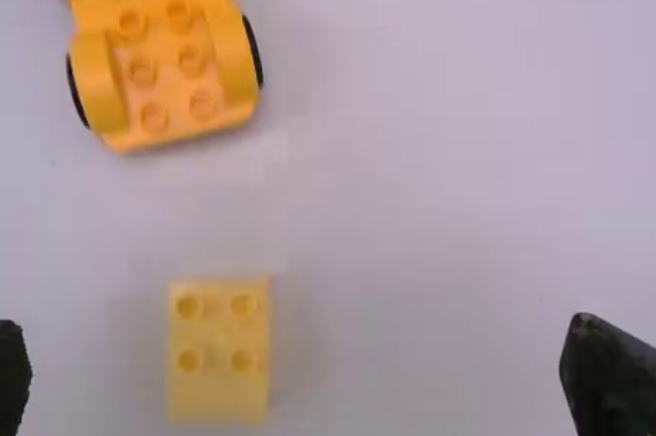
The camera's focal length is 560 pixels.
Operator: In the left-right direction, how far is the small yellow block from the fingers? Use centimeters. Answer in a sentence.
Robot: It's 2.2 centimetres to the left.
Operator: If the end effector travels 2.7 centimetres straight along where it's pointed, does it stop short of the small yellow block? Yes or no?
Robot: Yes
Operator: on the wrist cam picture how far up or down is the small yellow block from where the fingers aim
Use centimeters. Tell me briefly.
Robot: Roughly 5.6 centimetres down.
